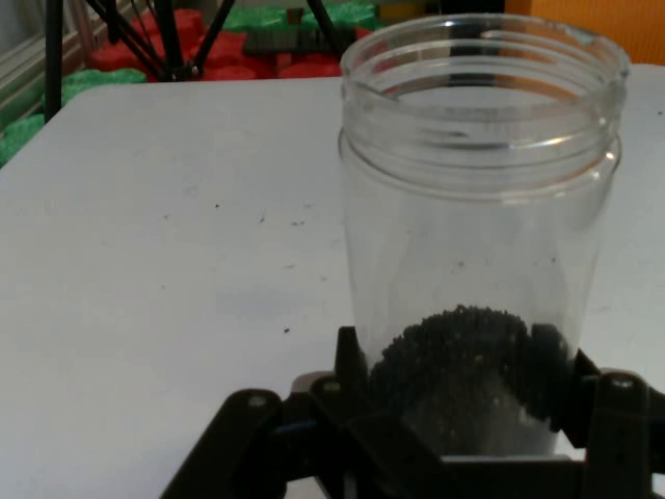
The jar at (479, 208) — depth? [mm]
~117 mm
depth from camera for point (495, 83)
[mm]
~154 mm
Estimate depth: point (250, 330). [mm]
~343 mm
Would you say point (208, 169) sits under 200 mm away from the camera?
No
